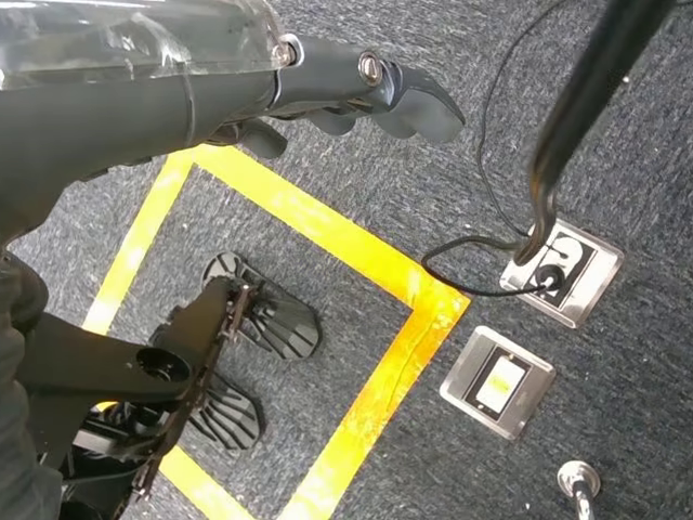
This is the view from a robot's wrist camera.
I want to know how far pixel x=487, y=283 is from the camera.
It's 0.650 m away.

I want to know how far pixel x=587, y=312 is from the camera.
It's 0.604 m away.

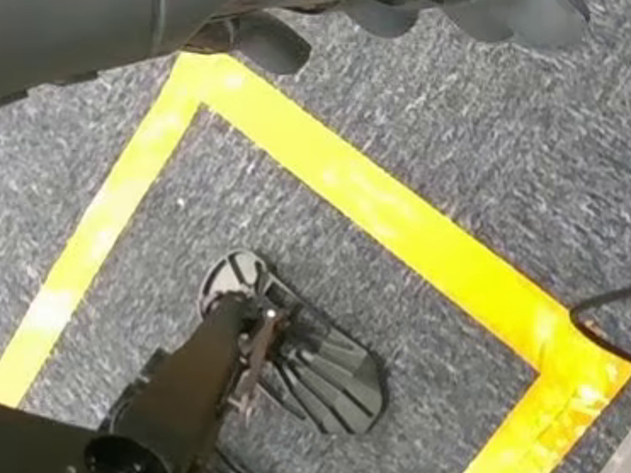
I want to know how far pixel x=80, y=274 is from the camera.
It's 0.923 m away.

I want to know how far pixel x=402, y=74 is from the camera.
It's 0.726 m away.

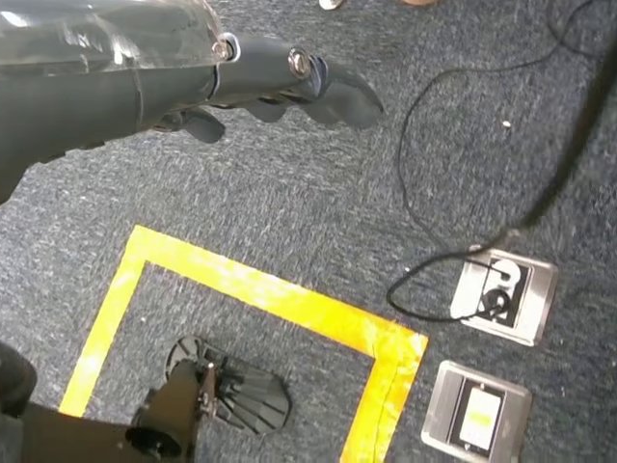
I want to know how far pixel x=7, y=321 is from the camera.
It's 0.886 m away.

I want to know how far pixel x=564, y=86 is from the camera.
It's 0.652 m away.

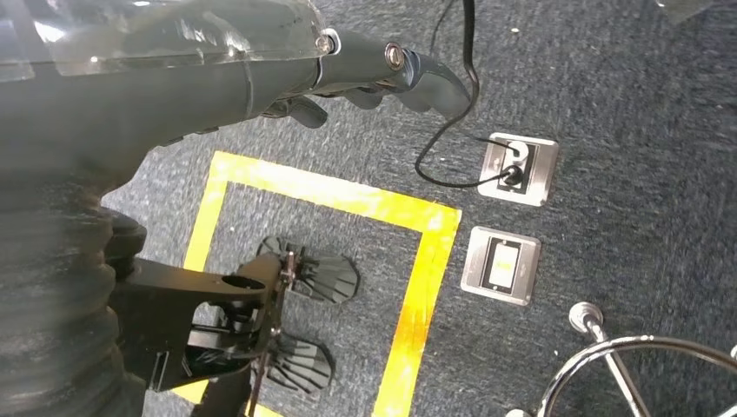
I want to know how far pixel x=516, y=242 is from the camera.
It's 0.648 m away.

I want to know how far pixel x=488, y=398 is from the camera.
It's 0.638 m away.

